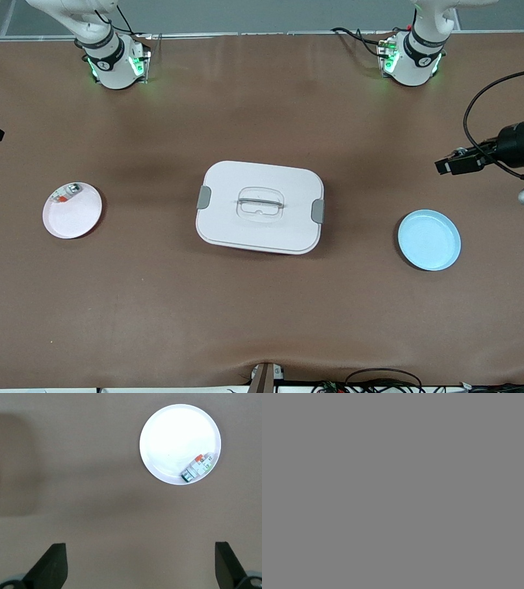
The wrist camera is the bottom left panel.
How far is the pink plate @ [172, 437] beyond where the jaws currently end, along the gripper axis?
42.6 cm.
In the wrist-mounted camera's picture, how far above or below the tool's aim does the pink plate @ [172, 437] appear?
5.0 cm up.
Compared with the jaws, is the pink plate @ [172, 437] on the left or the right?
Right.
